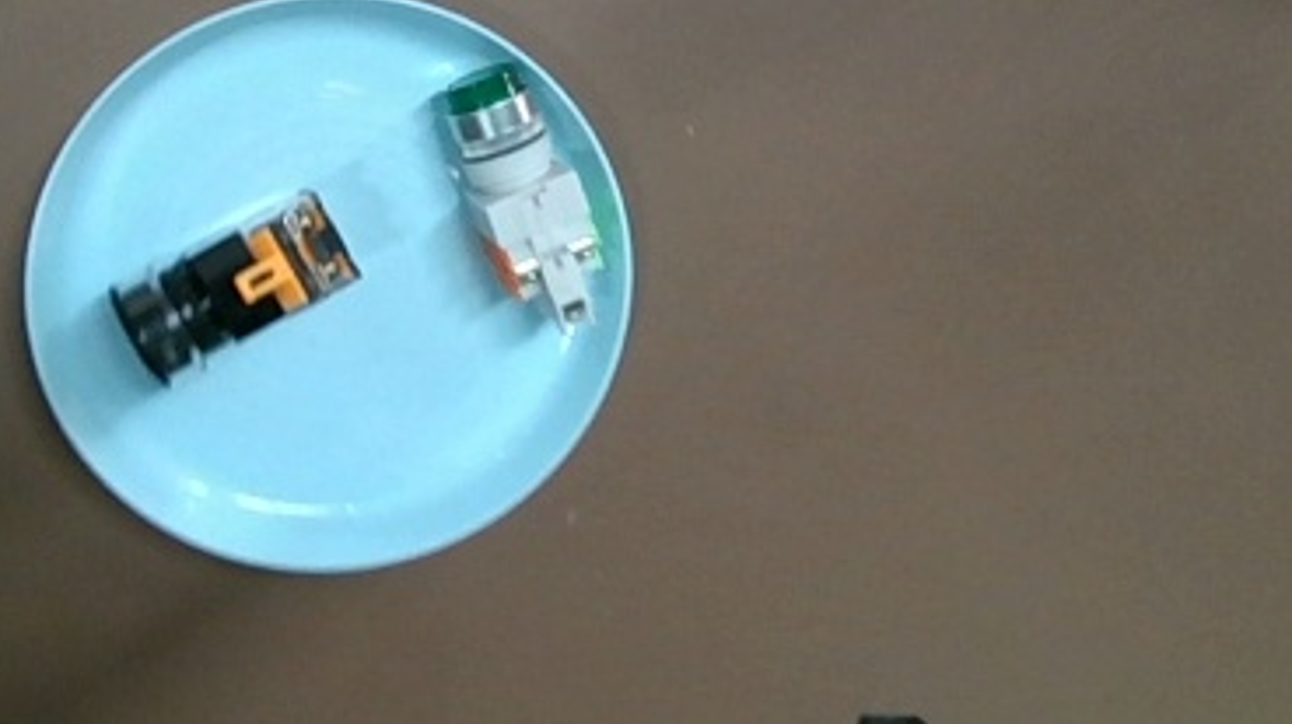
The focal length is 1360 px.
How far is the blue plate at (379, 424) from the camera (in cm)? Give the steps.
Real span ≈ 18.6 cm
Edges: (26, 281), (631, 281)
Span in pixels = 631 - 26 = 605 px
Depth = focal length × real span / span in pixels = 1360 × 18.6 / 605 = 41.8 cm
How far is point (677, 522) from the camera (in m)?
0.483
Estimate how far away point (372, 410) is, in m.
0.445
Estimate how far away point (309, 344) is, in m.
0.435
